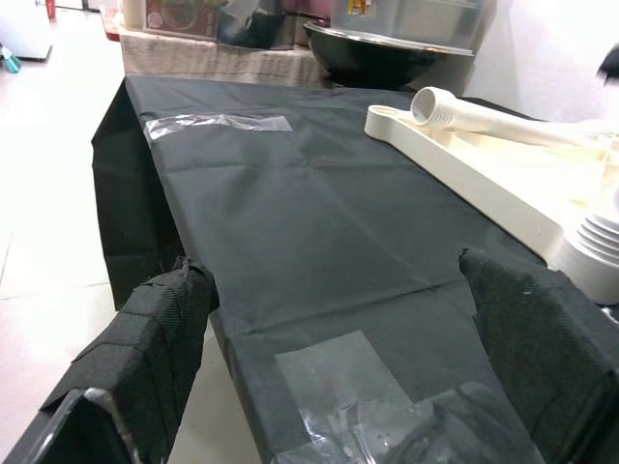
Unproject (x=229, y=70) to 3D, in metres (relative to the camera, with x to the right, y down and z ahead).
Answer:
(-0.234, -0.425, 1.055)

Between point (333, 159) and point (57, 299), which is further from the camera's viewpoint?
point (57, 299)

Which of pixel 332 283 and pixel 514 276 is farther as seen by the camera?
pixel 332 283

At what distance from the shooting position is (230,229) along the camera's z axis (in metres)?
0.282

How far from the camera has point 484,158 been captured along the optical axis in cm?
49.5

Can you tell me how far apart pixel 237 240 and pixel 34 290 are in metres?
1.090

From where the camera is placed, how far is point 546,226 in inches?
13.12

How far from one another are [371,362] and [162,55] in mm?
1007

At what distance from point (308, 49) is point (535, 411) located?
1213 mm

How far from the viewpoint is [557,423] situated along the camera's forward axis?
2.71 inches

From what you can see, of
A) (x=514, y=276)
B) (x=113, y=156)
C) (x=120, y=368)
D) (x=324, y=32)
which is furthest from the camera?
(x=324, y=32)

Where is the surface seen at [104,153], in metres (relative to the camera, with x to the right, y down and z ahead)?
(-0.352, -0.124, 0.649)

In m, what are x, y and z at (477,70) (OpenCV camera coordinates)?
(0.394, -0.386, 0.960)

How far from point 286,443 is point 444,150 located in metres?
0.350

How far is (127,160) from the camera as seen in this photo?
2.170ft

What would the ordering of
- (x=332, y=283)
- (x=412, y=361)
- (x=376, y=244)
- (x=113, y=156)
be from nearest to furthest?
(x=412, y=361) → (x=332, y=283) → (x=376, y=244) → (x=113, y=156)

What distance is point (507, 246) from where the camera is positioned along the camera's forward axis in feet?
1.130

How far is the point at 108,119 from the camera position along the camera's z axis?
619 mm

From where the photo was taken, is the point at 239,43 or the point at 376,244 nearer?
the point at 376,244

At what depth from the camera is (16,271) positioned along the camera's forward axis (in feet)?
3.676

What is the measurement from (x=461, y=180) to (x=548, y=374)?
1.201ft

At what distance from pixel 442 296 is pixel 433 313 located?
0.022 meters

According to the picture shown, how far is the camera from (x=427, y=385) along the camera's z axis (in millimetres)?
191
